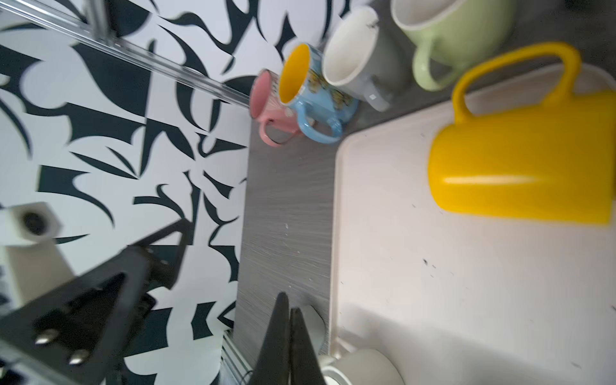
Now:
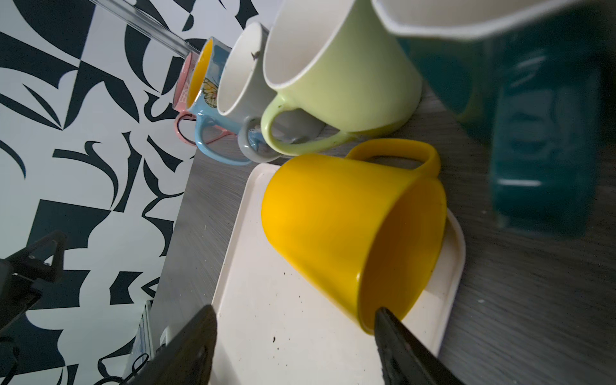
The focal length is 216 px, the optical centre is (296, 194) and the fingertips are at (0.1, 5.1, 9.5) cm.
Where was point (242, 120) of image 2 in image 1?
[363, 79]
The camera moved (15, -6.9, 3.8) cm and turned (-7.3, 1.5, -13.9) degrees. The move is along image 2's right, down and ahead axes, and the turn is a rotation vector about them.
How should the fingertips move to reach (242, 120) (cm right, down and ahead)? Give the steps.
In image 1: (363, 79)
Lens distortion: small
Without the rotation = (363, 79) rotated by (7.3, -1.5, 13.9) degrees = (392, 63)
Disparity in x = 392 - 242 = 150 px
Pixels from centre = 392 - 296 = 96 px
Depth = (focal length * move right - pixels from centre * move ahead) / disparity = (216 * 15 - 96 * 3.8) / 150 = (3240 - 364.8) / 150 = 2875.2 / 150 = 19.2 cm
Right of the camera ~ -4.8 cm
Down from the camera ~ -6.1 cm
From the fingertips = (right, down, depth) - fingertips = (-4.8, -6.1, 19.2) - (0.1, 5.1, 9.5) = (-4.9, -11.2, 9.7) cm
Between the fingers? no
